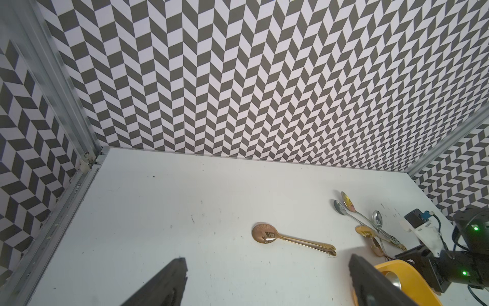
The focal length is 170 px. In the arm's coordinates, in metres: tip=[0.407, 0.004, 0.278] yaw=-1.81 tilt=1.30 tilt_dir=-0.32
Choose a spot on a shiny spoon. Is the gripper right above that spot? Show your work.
Shiny spoon: at (265, 234)
Spot straight below the gripper: below the picture
Error right in the picture ≈ 0.100 m
Error up in the picture ≈ 0.143 m
Picture right, in the arm's axes = (cos(yaw), sin(yaw)) = (cos(-1.81), sin(-1.81)) = (-0.237, -0.972)
Picture up, in the arm's axes = (-sin(yaw), cos(yaw)) = (0.972, -0.237)
Move = error right × picture right + error up × picture up = 0.100 × (-0.237, -0.972) + 0.143 × (0.972, -0.237) = (0.115, -0.131) m
New position = tip + move = (0.407, 0.004) + (0.115, -0.131) = (0.522, -0.127) m
Distance to move = √(0.115² + (-0.131)²) = 0.174 m
Lined up (within 0.02 m)? 0.174 ≥ 0.02, so no
